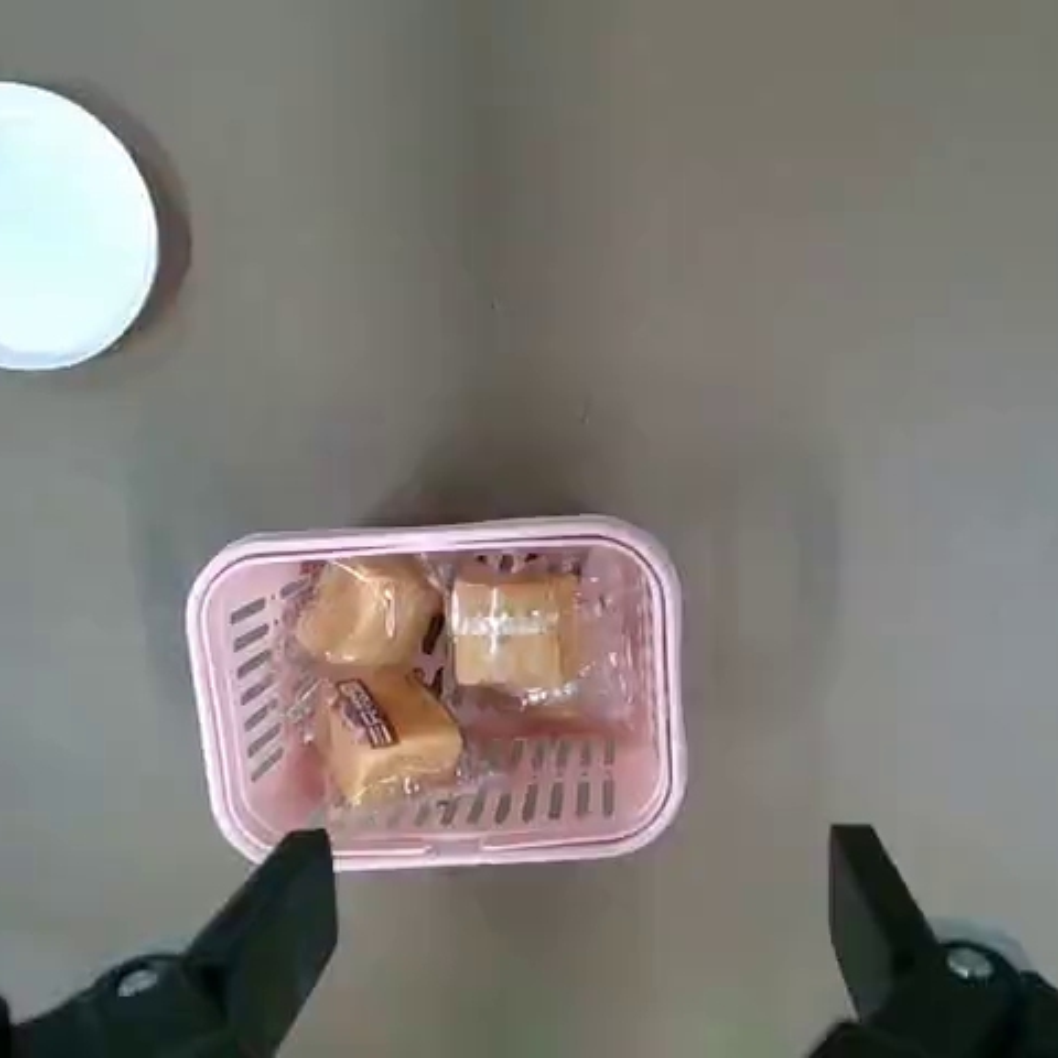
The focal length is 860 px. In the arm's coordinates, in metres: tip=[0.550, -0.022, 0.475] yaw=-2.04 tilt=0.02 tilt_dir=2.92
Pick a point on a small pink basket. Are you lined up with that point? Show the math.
Small pink basket: pixel (560, 794)
Going straight down, the gripper lands at: (618, 548)
Offset right in the image ≈ -0.042 m
Offset up in the image ≈ -0.174 m
Image right, in the arm's axes = (cos(yaw), sin(yaw)) = (cos(-2.04), sin(-2.04)) = (-0.452, -0.892)
Image up, in the arm's axes = (-sin(yaw), cos(yaw)) = (0.892, -0.452)
Move = offset right · image right + offset up · image up = -0.042 · (-0.452, -0.892) + (-0.174) · (0.892, -0.452) = (-0.136, 0.116) m
Target = tip + move = (0.550, -0.022) + (-0.136, 0.116) = (0.414, 0.094) m
Distance to move = √((-0.136)² + 0.116²) = 0.179 m
Lined up (within 0.02 m)? 0.179 ≥ 0.02, so no
